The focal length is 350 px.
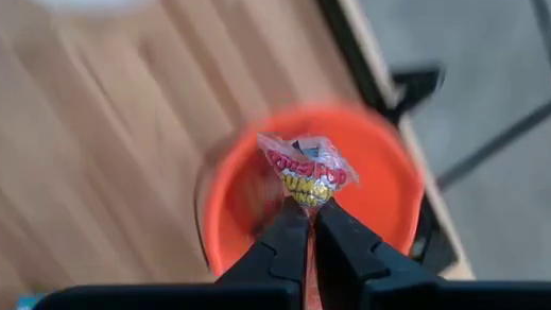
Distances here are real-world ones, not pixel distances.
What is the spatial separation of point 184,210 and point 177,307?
0.34 meters

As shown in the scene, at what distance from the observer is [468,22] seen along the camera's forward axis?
141.2cm

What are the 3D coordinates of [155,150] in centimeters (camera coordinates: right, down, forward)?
(-12.0, -0.5, 34.6)

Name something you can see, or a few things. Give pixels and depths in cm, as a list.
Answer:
- red-wrapped candy (305,169): 10.1 cm

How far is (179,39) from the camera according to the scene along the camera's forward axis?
1.104ft

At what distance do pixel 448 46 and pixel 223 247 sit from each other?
147.3 centimetres

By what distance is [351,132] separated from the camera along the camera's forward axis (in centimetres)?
26.2

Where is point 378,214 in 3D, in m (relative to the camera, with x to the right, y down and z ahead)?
(0.089, 0.052, 0.296)

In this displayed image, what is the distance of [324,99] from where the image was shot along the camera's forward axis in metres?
0.38

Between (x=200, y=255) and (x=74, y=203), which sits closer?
(x=74, y=203)

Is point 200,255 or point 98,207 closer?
point 98,207

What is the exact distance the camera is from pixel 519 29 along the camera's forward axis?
148.9cm

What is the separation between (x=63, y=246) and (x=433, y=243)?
411 millimetres

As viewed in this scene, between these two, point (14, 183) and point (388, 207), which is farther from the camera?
point (14, 183)

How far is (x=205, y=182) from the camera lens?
0.36 m

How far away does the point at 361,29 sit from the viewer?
37.2 cm

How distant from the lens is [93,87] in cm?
32.4

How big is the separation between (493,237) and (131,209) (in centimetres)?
179.2
